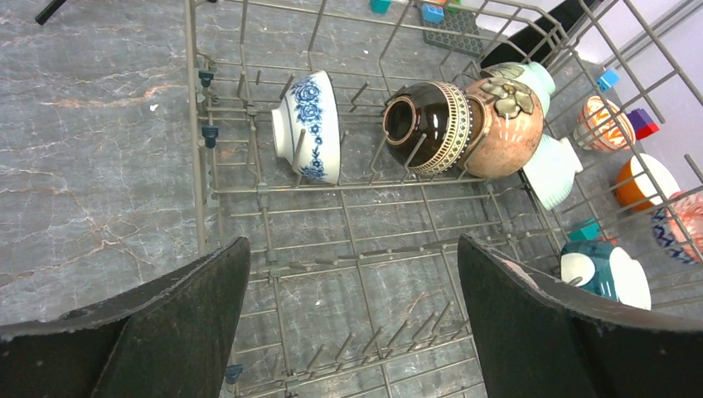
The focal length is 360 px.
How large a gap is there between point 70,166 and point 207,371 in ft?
1.153

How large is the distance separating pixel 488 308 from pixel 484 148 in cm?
33.7

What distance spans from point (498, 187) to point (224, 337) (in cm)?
50.7

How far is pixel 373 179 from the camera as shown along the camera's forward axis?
0.470 m

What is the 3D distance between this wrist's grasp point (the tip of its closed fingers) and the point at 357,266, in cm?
26.7

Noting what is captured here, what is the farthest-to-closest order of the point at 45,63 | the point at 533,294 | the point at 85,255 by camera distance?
1. the point at 45,63
2. the point at 85,255
3. the point at 533,294

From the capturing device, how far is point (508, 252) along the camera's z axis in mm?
503

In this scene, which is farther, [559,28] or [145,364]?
[559,28]

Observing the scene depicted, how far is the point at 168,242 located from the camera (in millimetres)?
353

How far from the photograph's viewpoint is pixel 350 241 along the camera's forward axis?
422 mm

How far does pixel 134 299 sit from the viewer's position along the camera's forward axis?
3.33 inches

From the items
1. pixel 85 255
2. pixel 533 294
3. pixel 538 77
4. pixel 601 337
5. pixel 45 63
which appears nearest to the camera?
pixel 601 337

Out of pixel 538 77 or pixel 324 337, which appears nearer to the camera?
pixel 324 337

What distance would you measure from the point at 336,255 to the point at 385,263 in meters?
0.061

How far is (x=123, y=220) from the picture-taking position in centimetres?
34.7

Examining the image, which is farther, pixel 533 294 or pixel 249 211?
pixel 249 211

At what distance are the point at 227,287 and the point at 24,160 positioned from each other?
1.164ft

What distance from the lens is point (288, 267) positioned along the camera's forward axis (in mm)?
380

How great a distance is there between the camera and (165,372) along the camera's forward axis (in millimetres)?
83

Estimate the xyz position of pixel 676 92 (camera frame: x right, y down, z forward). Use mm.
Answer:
(670, -226, 746)

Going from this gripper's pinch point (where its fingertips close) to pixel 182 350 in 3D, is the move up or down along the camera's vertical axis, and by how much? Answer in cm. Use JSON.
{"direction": "down", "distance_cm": 2.0}

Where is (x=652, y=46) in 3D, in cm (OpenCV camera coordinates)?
(66.6, -34.6, 80.1)

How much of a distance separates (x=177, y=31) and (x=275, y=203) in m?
0.268

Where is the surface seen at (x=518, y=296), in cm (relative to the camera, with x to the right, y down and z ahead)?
(4.2, 2.5, 9.2)

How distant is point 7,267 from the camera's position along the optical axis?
0.988ft

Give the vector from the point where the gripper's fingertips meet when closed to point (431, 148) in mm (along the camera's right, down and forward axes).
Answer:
(82, -75, 236)

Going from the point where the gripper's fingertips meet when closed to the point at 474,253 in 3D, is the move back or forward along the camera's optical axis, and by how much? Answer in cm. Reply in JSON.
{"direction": "back", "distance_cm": 2.2}
